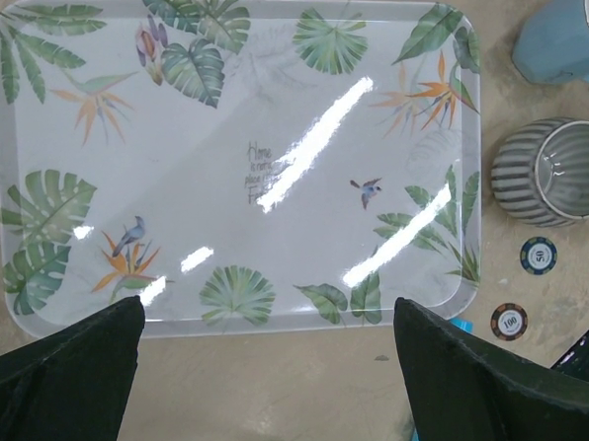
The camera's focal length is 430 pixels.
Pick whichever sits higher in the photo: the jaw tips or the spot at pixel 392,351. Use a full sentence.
In the photo, the jaw tips appear higher than the spot at pixel 392,351.
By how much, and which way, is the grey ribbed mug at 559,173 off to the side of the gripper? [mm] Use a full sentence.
Laterally, the grey ribbed mug at 559,173 lies away from the gripper tips by 281 mm to the right.
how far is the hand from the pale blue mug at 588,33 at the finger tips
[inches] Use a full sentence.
Right now, the pale blue mug at 588,33 is 13.5 in from the gripper tips.
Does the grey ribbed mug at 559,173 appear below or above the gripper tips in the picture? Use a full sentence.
The grey ribbed mug at 559,173 appears above the gripper tips in the picture.
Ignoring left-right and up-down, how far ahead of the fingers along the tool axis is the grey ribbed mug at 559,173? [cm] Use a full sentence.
In the gripper's forward direction, the gap from the tips to the grey ribbed mug at 559,173 measures 25.0 cm.
